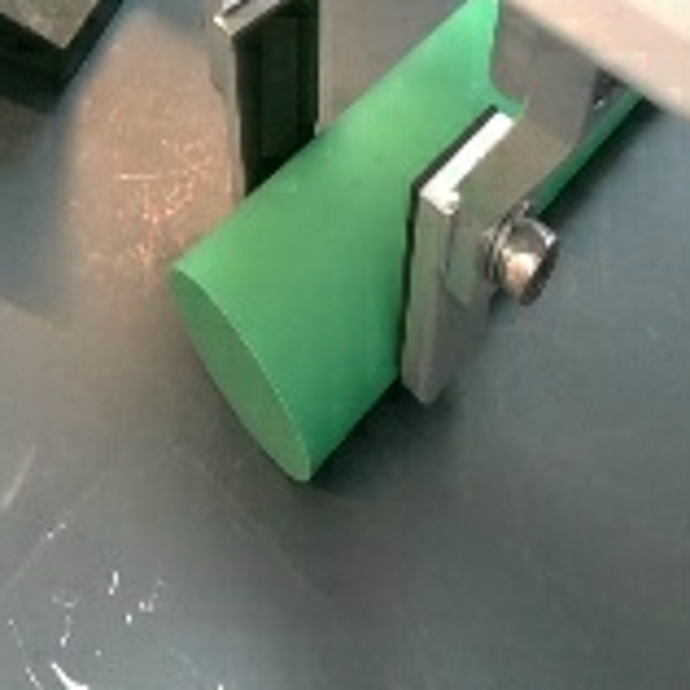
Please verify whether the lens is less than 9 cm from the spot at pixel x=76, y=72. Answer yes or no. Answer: no
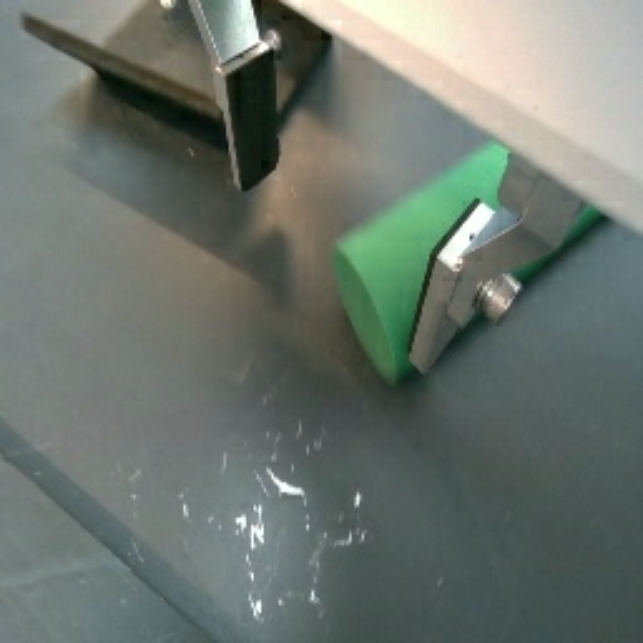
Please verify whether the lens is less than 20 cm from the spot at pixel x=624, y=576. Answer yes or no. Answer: yes
